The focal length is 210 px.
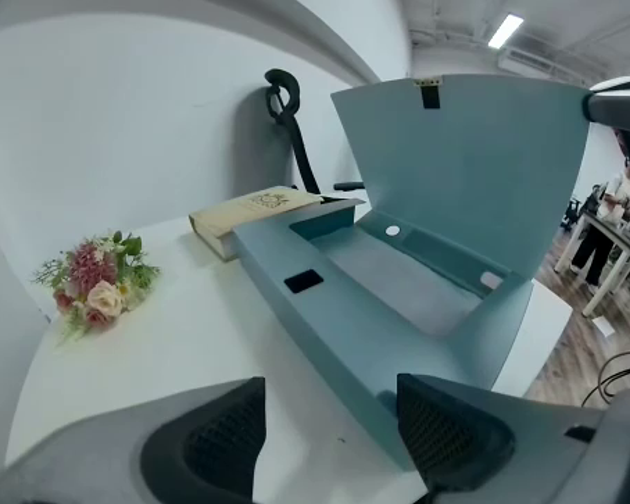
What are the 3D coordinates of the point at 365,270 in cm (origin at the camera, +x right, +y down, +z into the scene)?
(7.0, 2.5, 28.4)

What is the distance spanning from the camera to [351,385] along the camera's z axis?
0.373ft

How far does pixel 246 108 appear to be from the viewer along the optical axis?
2.499 ft

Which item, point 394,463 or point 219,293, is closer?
point 394,463

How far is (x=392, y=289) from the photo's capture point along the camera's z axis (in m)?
0.25

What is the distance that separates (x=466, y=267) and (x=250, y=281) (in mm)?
304

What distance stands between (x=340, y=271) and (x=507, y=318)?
0.15 m

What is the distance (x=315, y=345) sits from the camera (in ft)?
0.47

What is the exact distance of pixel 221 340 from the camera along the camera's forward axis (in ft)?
0.64

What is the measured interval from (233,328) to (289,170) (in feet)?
3.59

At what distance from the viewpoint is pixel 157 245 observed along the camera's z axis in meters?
0.37

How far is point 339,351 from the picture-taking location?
120 millimetres

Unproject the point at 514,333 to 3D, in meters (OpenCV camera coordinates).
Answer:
(0.157, 0.062, 0.116)

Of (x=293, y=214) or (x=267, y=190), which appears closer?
(x=293, y=214)

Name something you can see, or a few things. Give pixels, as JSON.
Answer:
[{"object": "cover", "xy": [469, 157]}]

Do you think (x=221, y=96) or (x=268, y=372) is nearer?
(x=268, y=372)

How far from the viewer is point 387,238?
0.35 metres

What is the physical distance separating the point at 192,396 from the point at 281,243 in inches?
7.25
